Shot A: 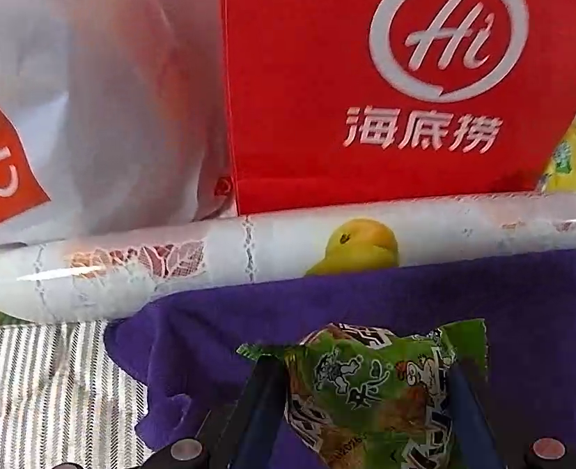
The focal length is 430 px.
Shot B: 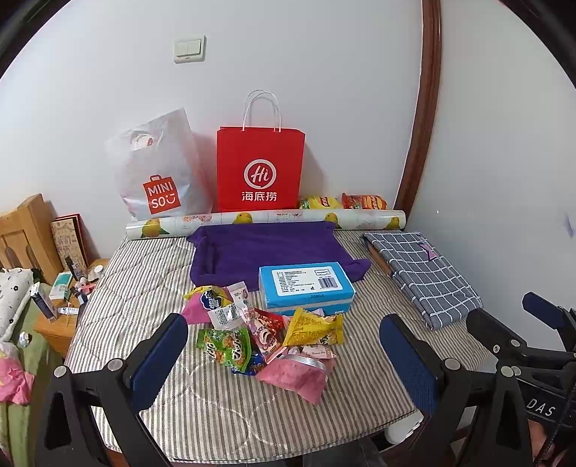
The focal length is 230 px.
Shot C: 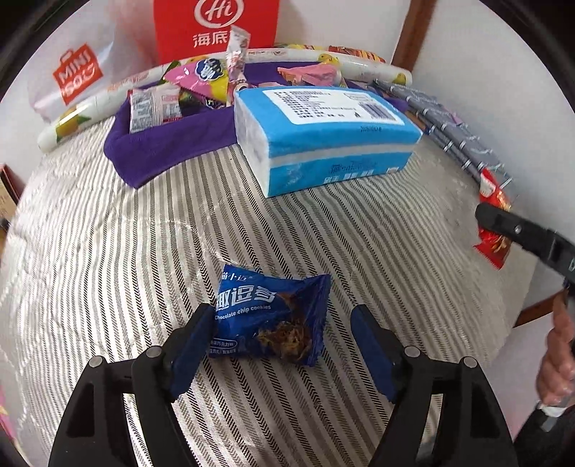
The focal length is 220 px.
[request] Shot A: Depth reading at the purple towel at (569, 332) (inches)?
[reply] 9.3
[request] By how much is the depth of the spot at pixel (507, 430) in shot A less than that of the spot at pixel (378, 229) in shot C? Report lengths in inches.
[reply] 3.6
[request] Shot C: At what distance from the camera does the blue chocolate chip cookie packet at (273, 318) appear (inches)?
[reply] 4.3
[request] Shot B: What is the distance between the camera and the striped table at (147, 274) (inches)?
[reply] 17.1
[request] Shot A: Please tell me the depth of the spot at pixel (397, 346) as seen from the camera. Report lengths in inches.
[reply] 4.1
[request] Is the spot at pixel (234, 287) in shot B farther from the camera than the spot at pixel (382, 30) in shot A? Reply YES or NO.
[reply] YES
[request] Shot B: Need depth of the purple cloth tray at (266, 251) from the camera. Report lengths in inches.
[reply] 21.5
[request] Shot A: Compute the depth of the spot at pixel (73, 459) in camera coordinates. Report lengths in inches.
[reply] 7.7
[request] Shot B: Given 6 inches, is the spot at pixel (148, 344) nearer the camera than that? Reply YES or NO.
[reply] YES
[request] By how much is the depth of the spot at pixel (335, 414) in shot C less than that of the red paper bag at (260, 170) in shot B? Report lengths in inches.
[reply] 19.4
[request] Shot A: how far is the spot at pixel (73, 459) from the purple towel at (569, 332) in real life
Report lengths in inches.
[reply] 12.6
